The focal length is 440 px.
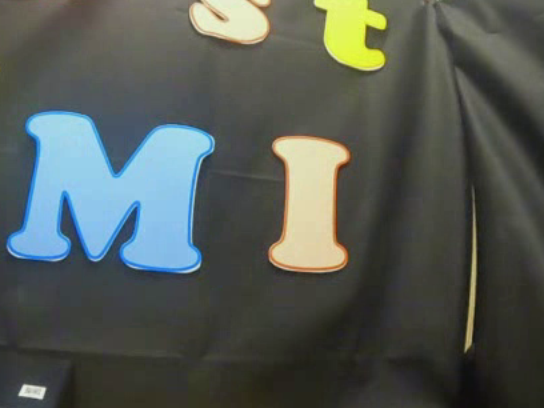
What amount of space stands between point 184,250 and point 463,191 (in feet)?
2.23

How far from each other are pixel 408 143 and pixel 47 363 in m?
0.90

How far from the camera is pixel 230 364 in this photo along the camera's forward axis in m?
0.71

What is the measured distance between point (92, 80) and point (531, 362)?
1.10 meters

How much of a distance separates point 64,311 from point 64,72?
506mm

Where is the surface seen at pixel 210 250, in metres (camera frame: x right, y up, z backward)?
(-0.108, -0.091, -0.742)

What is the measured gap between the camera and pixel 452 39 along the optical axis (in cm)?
110.7

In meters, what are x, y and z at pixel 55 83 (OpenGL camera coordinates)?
(-0.394, 0.273, -0.705)

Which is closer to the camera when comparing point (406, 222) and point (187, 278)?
point (187, 278)

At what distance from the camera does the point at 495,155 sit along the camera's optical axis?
94.4cm

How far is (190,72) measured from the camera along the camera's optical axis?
2.647 ft

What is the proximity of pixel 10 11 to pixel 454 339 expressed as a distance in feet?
4.20

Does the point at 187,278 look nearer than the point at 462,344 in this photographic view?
Yes

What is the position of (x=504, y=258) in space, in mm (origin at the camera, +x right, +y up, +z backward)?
(536, -118, -869)

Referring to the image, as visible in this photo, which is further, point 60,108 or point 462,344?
point 462,344

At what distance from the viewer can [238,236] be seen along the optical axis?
30.12 inches

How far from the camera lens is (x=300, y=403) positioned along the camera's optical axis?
2.444 feet

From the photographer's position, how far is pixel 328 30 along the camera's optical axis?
982mm

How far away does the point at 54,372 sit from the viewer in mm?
460

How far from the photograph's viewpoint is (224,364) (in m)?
0.71

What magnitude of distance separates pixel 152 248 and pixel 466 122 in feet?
2.80
